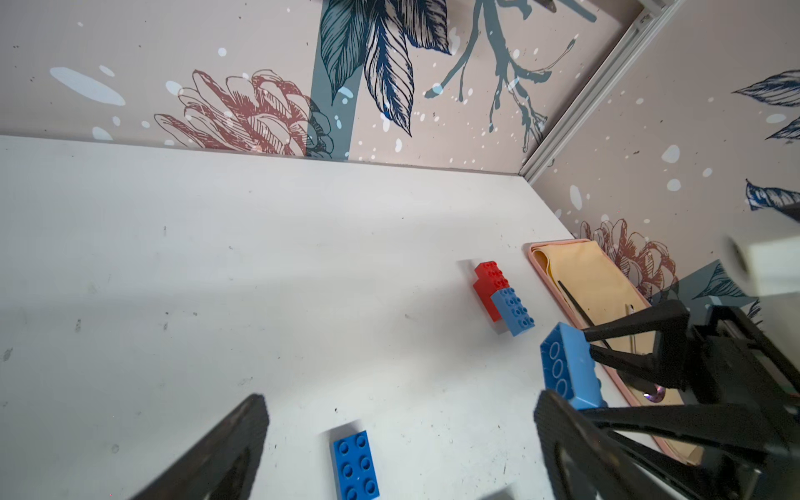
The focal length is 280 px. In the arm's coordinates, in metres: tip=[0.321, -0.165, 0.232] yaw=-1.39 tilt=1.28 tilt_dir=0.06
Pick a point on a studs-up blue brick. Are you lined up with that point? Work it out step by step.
Studs-up blue brick: pixel (351, 448)
Spot straight below the gripper: (304, 487)
Error right in the picture ~ 0.032 m
Error up in the picture ~ 0.025 m
Picture right, in the arm's axes = (cos(yaw), sin(yaw)) = (cos(-1.39), sin(-1.39)) = (0.180, -0.984)
Picture up, in the arm's axes = (-sin(yaw), cos(yaw)) = (0.984, 0.180)
Move = error right * picture right + error up * picture up = 0.032 * (0.180, -0.984) + 0.025 * (0.984, 0.180) = (0.030, -0.027) m
Goal = tip + move = (0.321, -0.165) + (0.030, -0.027) = (0.351, -0.192) m
Length of the move = sqrt(0.030**2 + (-0.027)**2) = 0.040 m
Lined up (within 0.02 m)? 0.040 >= 0.02, so no
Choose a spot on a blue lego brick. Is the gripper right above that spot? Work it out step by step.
Blue lego brick: pixel (506, 301)
Spot straight below the gripper: (304, 487)
Error right in the picture ~ 0.240 m
Error up in the picture ~ 0.208 m
Picture right, in the arm's axes = (cos(yaw), sin(yaw)) = (cos(-1.39), sin(-1.39)) = (0.180, -0.984)
Picture up, in the arm's axes = (-sin(yaw), cos(yaw)) = (0.984, 0.180)
Move = error right * picture right + error up * picture up = 0.240 * (0.180, -0.984) + 0.208 * (0.984, 0.180) = (0.248, -0.199) m
Goal = tip + move = (0.321, -0.165) + (0.248, -0.199) = (0.569, -0.364) m
Length of the move = sqrt(0.248**2 + (-0.199)**2) = 0.318 m
Lined up (within 0.02 m)? 0.318 >= 0.02, so no
